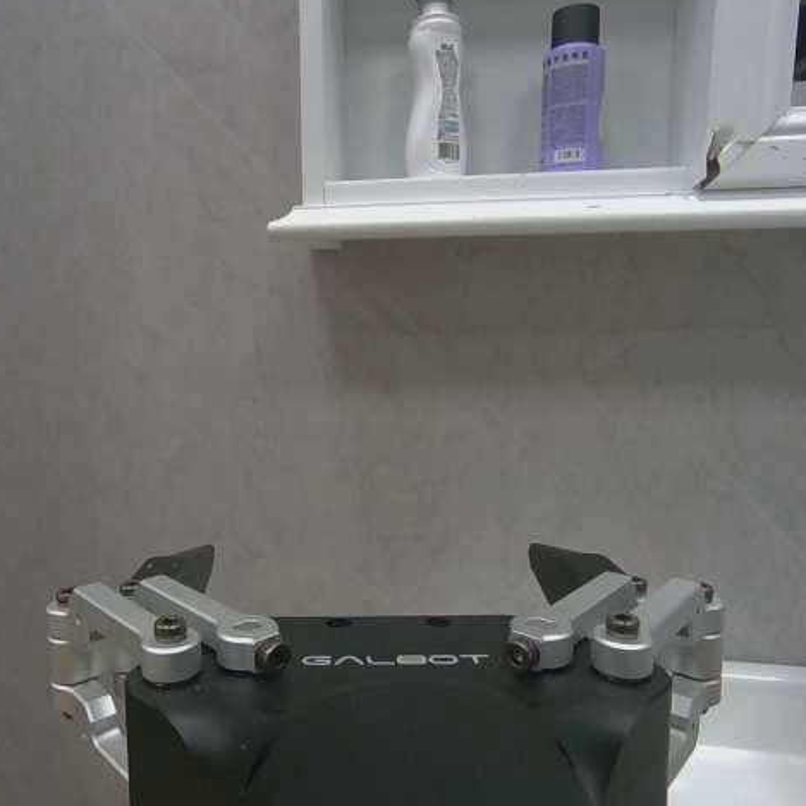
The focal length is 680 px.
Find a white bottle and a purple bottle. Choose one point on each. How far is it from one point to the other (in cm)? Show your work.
White bottle: pixel (435, 152), depth ≈ 49.3 cm
Purple bottle: pixel (573, 79), depth ≈ 46.9 cm
Gap in the image plane ≈ 10.3 cm
Depth gap = 49.3 − 46.9 = 2.4 cm
Total distance = √(gap in the image plane² + depth gap²) = √(10.3² + 2.4²) = 10.6 cm
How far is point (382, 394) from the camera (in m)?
0.60
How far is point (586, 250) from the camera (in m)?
0.55
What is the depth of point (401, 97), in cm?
56.6
